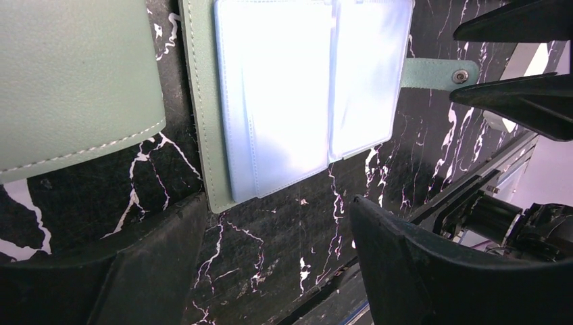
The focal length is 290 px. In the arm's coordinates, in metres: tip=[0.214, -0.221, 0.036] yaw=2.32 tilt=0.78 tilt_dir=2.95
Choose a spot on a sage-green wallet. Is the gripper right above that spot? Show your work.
Sage-green wallet: pixel (82, 111)
Going straight down, the gripper lands at: (261, 189)
Error right in the image ≈ -0.071 m
Error up in the image ≈ 0.059 m
Image right, in the arm's axes = (cos(yaw), sin(yaw)) = (cos(2.32), sin(2.32)) = (-0.681, 0.732)
Image up, in the arm's axes = (-sin(yaw), cos(yaw)) = (-0.732, -0.681)
Move = error right × image right + error up × image up = -0.071 × (-0.681, 0.732) + 0.059 × (-0.732, -0.681) = (0.005, -0.092) m
Goal = tip + move = (0.214, -0.221) + (0.005, -0.092) = (0.219, -0.313) m
Length of the move = √(0.005² + (-0.092)²) = 0.092 m
Lined up (within 0.02 m)? 0.092 ≥ 0.02, so no
